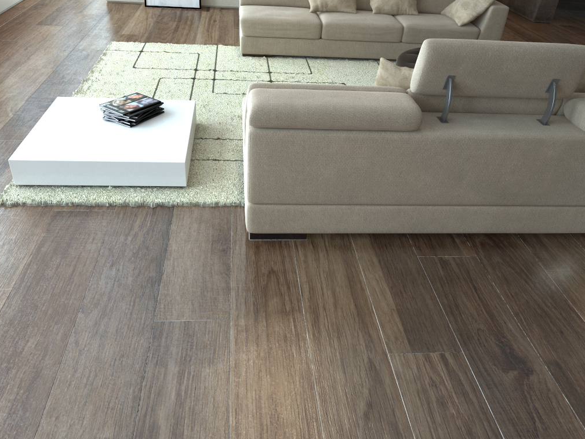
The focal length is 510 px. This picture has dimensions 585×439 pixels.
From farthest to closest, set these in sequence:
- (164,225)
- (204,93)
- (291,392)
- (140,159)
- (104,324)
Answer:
1. (204,93)
2. (140,159)
3. (164,225)
4. (104,324)
5. (291,392)

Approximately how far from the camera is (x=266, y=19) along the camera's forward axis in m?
4.78

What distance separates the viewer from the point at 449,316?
85.3 inches

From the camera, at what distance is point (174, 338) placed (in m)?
1.97

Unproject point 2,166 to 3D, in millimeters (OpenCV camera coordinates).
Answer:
(-1668, -303, 2954)

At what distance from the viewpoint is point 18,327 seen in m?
1.96

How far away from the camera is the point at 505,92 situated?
2413mm

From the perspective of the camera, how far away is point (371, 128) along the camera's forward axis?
2233 millimetres

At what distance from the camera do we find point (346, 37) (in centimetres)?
491

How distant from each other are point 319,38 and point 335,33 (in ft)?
0.52

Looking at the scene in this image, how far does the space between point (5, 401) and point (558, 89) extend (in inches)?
103

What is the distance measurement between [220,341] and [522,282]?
1.42 meters

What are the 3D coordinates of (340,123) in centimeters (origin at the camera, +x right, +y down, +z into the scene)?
(21, -41, 220)

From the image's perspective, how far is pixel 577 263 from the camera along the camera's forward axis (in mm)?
2538

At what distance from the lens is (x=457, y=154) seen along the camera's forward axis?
7.68ft

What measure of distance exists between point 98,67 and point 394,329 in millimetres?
3568

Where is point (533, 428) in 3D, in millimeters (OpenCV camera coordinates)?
(816, 706, 1742)

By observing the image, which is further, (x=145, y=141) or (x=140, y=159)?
(x=145, y=141)

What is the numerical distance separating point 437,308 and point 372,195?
1.95ft

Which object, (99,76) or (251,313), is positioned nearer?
(251,313)

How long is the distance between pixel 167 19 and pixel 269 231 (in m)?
4.49

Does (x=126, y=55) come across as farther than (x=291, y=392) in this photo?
Yes

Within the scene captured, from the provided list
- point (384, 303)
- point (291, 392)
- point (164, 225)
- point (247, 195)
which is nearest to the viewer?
point (291, 392)
